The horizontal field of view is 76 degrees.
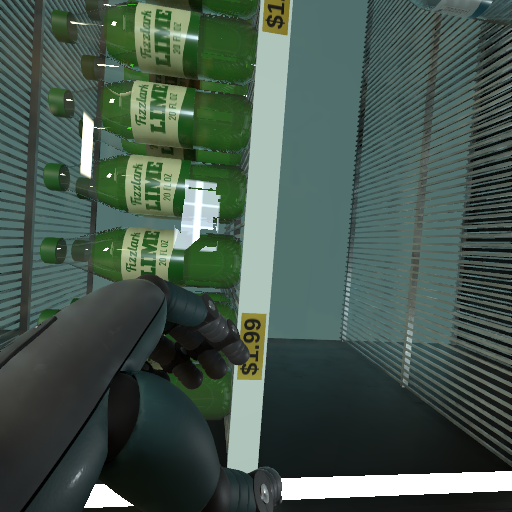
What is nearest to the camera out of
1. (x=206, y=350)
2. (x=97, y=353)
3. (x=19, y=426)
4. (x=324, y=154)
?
(x=19, y=426)

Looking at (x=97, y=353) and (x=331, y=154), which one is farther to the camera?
(x=331, y=154)

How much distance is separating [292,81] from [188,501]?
3.280 ft

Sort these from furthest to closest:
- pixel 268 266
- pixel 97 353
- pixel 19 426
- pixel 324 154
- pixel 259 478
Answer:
pixel 324 154 → pixel 268 266 → pixel 259 478 → pixel 97 353 → pixel 19 426

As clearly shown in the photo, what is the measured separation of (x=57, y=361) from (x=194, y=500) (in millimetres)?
57

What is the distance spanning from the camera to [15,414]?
0.216ft

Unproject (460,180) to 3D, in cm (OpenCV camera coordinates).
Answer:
(62.5, -23.1, 100.1)

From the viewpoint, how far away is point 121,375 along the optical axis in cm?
9.3

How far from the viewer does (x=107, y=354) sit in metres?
0.090

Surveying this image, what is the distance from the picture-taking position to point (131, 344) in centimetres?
9.9

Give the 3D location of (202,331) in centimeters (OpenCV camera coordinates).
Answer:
(-3.0, 4.2, 18.1)

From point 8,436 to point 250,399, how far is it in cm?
30.6

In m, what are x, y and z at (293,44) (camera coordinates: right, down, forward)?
(0.104, -0.588, 0.911)

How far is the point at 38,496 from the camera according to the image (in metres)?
0.060

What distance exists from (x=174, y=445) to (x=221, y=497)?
3.2cm

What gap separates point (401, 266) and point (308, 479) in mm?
777

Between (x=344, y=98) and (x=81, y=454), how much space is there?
1.040 metres

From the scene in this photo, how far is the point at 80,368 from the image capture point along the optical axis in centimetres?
8.1

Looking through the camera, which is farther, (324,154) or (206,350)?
(324,154)

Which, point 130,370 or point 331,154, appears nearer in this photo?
point 130,370

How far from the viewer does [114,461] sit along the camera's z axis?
0.271ft

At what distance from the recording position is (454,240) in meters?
1.008

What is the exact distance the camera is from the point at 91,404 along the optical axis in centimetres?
7.7
